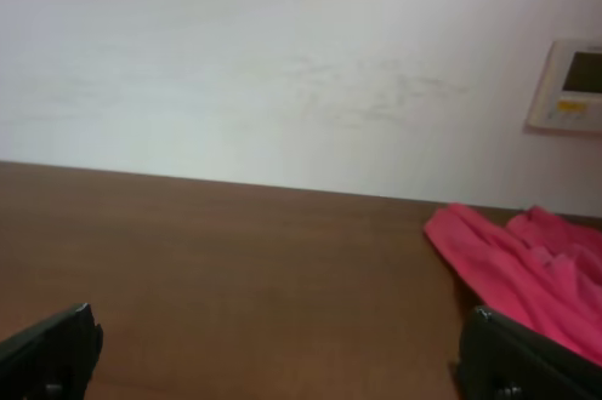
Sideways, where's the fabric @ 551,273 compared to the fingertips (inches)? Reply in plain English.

The off-center distance of the fabric @ 551,273 from the gripper centerline is 11.1 in to the right.

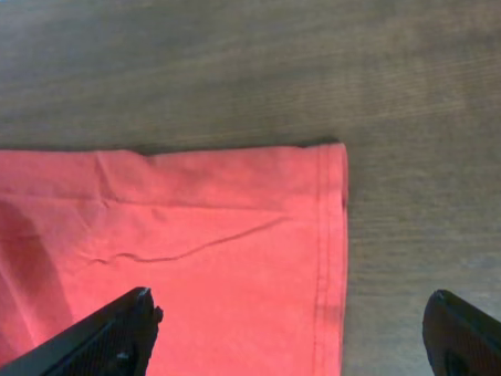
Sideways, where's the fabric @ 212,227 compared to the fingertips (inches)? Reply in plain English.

The off-center distance of the fabric @ 212,227 from the gripper centerline is 2.0 in to the left.

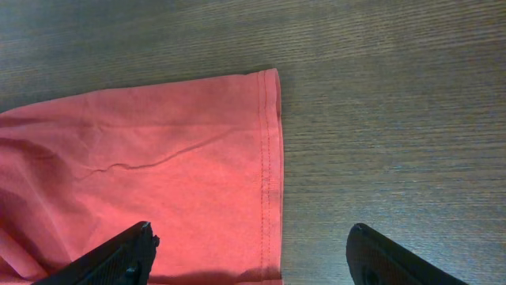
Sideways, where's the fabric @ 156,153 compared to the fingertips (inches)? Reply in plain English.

The off-center distance of the fabric @ 156,153 from the gripper centerline is 3.2 in to the left.

